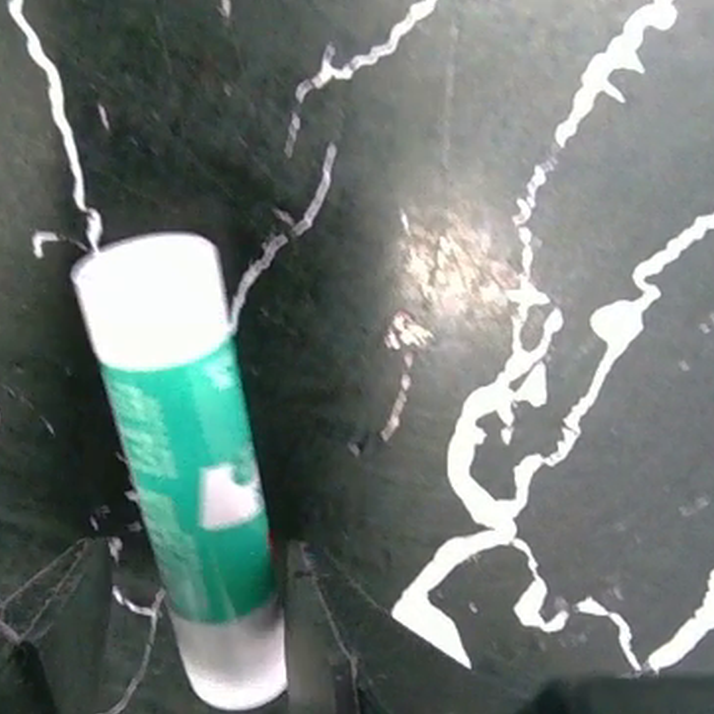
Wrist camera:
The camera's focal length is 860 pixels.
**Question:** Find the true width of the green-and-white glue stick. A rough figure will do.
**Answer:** 2 cm

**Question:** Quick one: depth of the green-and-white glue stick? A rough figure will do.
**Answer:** 11 cm

